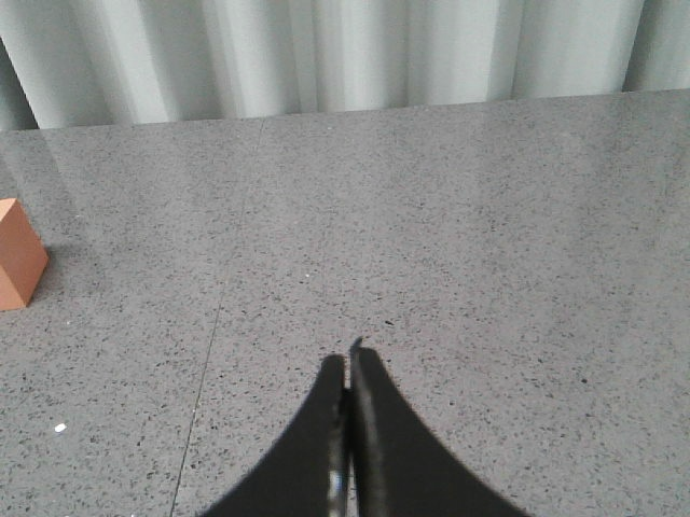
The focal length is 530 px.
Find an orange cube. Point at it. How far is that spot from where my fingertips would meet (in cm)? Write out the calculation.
Where the fingertips would meet: at (355, 391), depth ~ 11.7 cm
Orange cube: at (23, 253), depth ~ 41.0 cm
Ahead = object depth - fingertip depth = 41.0 - 11.7 = 29.3 cm
Right of the fingertips ~ -24.6 cm
Down from the fingertips ~ -2.6 cm
Total distance = sqrt(ahead**2 + right**2 + down**2) = sqrt(29.3**2 + (-24.6)**2 + (-2.6)**2) = 38.3 cm
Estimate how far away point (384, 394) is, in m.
0.092
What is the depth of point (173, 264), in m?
0.437
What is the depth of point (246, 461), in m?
0.297
